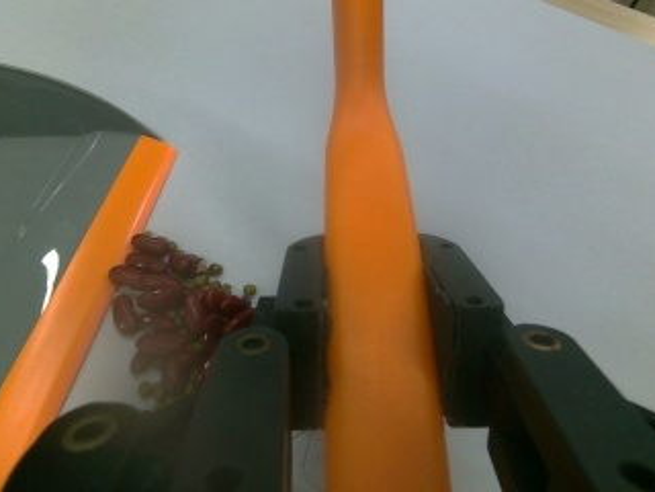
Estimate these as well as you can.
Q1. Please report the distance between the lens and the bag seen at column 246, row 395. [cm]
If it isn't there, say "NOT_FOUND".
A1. NOT_FOUND

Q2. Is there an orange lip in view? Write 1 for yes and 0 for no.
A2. 1

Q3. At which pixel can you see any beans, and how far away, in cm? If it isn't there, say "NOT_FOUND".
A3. column 166, row 308, 15.4 cm

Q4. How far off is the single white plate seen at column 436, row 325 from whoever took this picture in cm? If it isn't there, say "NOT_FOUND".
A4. NOT_FOUND

